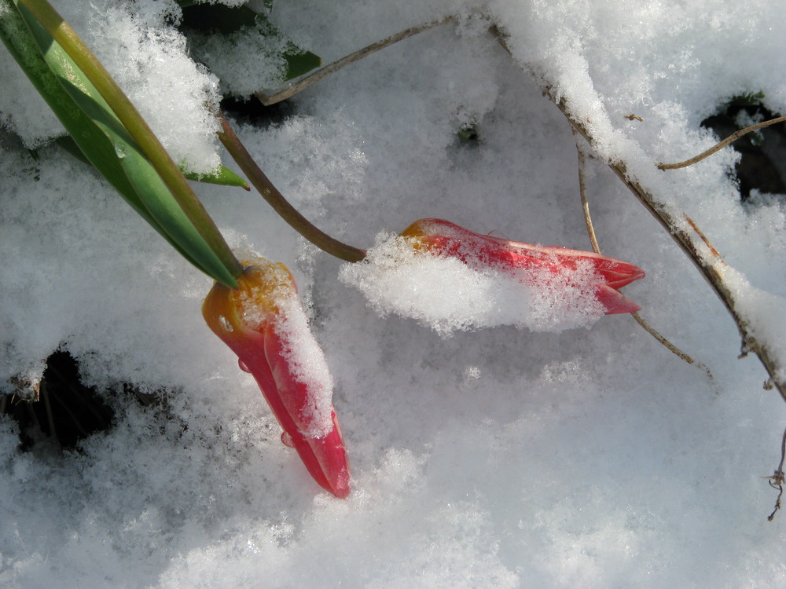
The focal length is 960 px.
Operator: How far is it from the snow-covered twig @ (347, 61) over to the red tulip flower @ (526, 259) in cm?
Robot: 6.7 centimeters
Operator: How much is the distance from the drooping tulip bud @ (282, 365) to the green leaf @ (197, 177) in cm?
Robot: 4.8 centimeters
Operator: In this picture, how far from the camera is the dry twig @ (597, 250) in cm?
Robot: 24.0 centimeters
